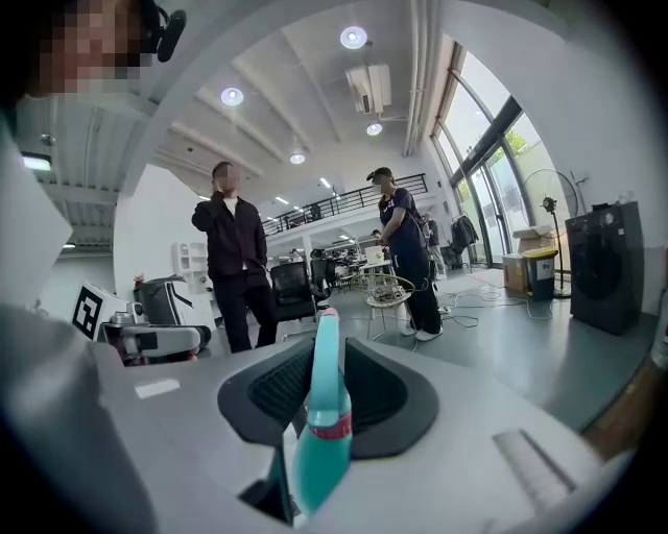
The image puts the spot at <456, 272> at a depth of three hundred forty-five centimetres.
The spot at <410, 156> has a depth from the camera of five hundred eighteen centimetres.
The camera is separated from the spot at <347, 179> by six hundred fifteen centimetres.
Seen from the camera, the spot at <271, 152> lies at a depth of five hundred eighty-one centimetres.
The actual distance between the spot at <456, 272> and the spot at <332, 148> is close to six hundred sixty centimetres.
